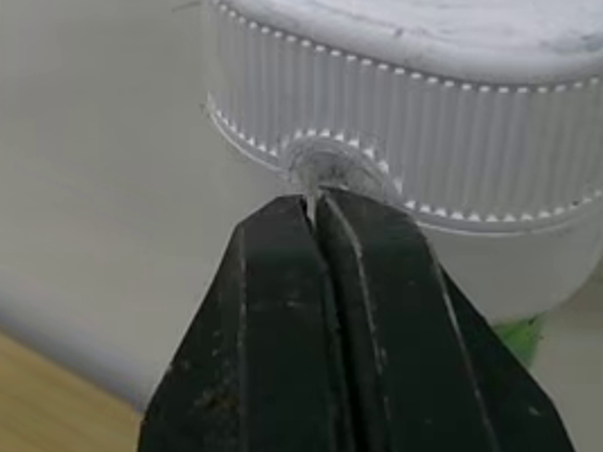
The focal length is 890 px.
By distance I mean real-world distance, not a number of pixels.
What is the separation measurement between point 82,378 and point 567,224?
0.34 metres

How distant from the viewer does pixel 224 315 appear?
7.5 centimetres

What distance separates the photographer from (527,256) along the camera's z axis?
0.11 m

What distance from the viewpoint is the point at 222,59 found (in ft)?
0.38

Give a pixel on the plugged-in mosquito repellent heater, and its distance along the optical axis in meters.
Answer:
(455, 19), 0.095 meters

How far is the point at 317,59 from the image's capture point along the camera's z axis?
0.10 meters

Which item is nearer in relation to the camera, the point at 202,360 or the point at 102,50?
the point at 202,360

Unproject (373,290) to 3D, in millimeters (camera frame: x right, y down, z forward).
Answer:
(6, 5, 74)

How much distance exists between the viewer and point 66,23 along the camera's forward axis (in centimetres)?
27.0

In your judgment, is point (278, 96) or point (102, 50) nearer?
point (278, 96)

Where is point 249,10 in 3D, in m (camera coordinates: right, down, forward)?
(-0.006, -0.025, 0.101)

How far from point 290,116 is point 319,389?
4.7 centimetres

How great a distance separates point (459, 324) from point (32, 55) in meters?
0.25

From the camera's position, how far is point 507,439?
0.218 feet

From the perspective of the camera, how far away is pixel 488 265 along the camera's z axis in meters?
0.11

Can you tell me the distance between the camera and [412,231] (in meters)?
0.08

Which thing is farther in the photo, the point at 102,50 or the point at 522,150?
the point at 102,50

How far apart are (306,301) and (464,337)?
13 millimetres
